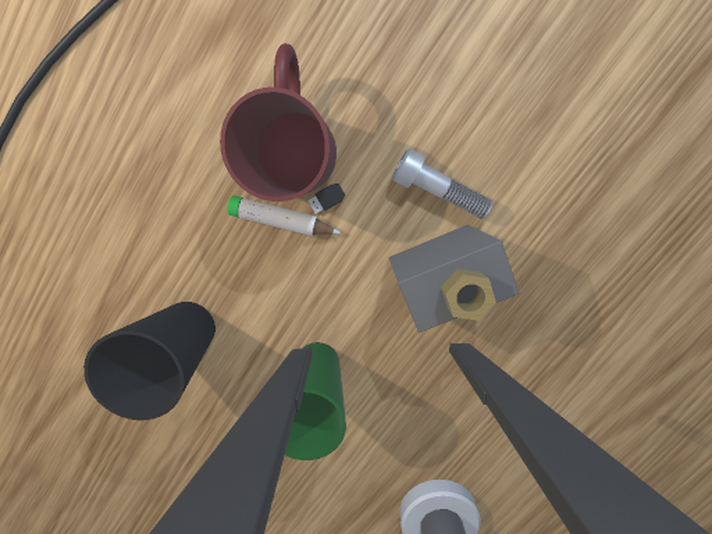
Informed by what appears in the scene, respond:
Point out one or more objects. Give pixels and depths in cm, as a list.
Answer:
- marker [278, 217]: 34.5 cm
- box [440, 263]: 28.8 cm
- cup [317, 412]: 35.7 cm
- plug [327, 198]: 35.1 cm
- bolt [440, 184]: 33.1 cm
- nut [477, 302]: 28.1 cm

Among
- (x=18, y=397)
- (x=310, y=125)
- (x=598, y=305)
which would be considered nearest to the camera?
(x=310, y=125)

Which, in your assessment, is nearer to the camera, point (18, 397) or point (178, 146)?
point (178, 146)

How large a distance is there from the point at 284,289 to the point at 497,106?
0.262m

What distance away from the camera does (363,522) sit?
452 millimetres

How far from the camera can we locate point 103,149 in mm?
349

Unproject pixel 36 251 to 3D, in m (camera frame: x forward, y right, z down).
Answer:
(0.373, -0.314, -0.016)

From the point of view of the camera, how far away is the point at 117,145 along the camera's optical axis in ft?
1.143

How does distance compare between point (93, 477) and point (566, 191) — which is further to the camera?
point (93, 477)

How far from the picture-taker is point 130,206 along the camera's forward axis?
0.362 metres

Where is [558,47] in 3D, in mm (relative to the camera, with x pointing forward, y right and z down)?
(327, 175, -189)

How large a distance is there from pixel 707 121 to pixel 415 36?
0.274m

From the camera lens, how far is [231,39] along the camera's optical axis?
0.327m

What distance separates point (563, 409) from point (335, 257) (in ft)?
0.982

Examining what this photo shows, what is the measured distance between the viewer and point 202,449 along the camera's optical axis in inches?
16.87

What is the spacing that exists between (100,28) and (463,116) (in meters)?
0.323

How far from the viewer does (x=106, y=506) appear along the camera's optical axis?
44.8 centimetres

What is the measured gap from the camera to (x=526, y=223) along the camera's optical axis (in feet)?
1.196
